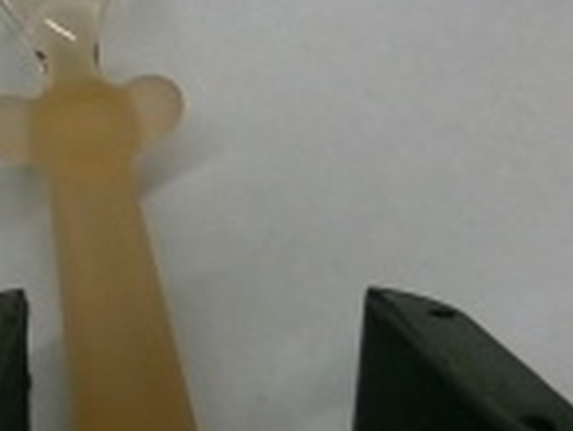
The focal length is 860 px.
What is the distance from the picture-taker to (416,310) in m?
0.09

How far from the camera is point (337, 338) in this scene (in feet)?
0.41

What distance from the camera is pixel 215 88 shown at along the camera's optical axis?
0.417 ft

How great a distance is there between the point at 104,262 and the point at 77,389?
0.02 m

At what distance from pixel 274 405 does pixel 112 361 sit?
0.087 feet

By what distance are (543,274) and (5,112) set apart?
0.260ft

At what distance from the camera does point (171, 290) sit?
120 millimetres

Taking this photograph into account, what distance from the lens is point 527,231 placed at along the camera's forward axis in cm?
13.3

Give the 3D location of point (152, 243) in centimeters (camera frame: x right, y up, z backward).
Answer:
(-1.9, -0.4, -12.0)

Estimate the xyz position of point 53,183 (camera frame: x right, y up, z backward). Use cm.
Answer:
(-3.0, 0.4, -10.8)

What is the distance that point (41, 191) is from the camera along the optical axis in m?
0.12

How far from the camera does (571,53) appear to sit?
0.460 feet

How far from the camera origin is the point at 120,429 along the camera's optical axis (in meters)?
0.10

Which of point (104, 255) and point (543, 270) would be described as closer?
point (104, 255)

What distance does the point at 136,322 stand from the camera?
0.348ft

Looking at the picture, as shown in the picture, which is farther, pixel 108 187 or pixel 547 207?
pixel 547 207

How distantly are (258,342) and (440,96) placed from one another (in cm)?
4.6

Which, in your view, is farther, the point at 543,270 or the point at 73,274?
the point at 543,270

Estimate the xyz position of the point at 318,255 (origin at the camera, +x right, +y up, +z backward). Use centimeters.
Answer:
(0.4, -0.6, -12.5)
